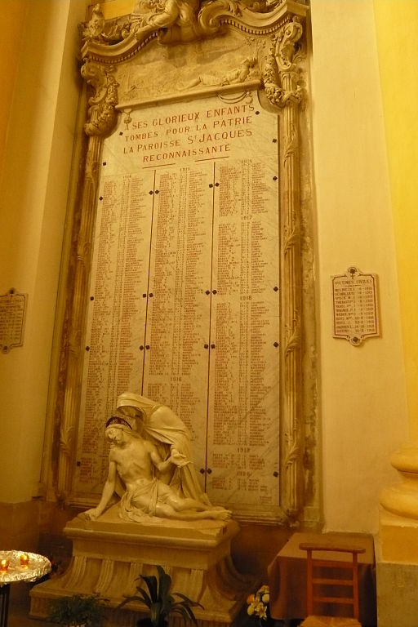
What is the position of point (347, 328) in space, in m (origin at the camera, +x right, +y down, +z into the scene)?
(1.11, 0.12, 4.28)

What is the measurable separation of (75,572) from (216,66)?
4.96 meters

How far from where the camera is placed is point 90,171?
18.6 feet

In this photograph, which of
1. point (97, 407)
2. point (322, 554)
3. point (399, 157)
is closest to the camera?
point (322, 554)

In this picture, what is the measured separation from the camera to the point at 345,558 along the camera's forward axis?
325 cm

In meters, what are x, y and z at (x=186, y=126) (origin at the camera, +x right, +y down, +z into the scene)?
(-0.23, -1.94, 5.54)

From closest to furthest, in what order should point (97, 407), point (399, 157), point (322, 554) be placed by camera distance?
point (322, 554) < point (399, 157) < point (97, 407)

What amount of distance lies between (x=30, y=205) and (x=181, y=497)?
3236mm

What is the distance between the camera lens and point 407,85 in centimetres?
398

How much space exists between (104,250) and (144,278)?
0.59 metres

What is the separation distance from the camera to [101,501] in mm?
4125

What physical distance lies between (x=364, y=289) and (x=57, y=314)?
2992mm

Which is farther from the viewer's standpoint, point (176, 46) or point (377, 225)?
point (176, 46)

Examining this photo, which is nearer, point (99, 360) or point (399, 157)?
point (399, 157)

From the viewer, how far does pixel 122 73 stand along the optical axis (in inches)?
235

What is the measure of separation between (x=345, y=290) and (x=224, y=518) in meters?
2.02

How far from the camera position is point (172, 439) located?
4.17 meters

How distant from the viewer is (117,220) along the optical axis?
17.9ft

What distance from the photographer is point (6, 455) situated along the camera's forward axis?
15.8ft

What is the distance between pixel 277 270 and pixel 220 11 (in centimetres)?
296

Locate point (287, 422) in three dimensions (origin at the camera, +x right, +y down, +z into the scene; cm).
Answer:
(65, 90, 441)

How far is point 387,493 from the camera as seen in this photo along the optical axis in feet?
10.9

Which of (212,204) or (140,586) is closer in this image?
(140,586)
